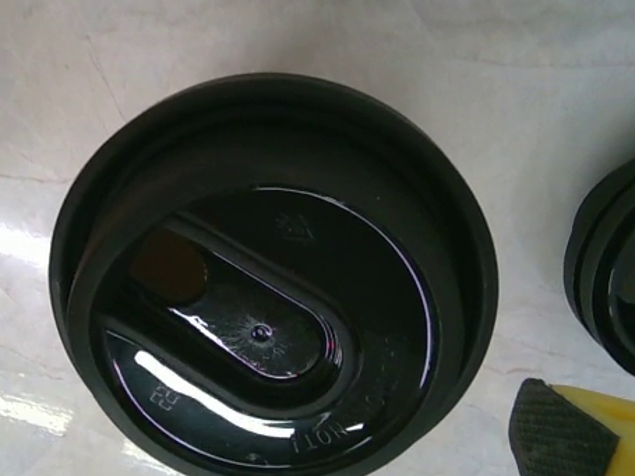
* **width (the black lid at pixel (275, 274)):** 8.3 cm
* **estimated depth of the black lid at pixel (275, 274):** 9.6 cm
